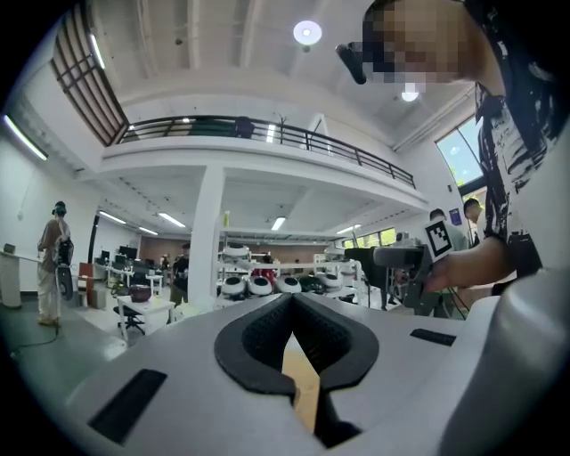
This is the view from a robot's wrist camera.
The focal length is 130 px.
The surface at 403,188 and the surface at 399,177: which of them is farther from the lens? surface at 399,177
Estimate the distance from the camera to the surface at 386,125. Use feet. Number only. 12.3
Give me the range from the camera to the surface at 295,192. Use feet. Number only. 9.4
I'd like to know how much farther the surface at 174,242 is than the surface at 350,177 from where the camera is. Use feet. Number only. 10.7
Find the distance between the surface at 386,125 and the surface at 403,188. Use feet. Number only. 11.0
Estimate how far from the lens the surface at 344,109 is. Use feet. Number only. 10.6
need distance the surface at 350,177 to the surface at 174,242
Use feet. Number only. 25.0
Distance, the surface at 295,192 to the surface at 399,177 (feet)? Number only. 10.6
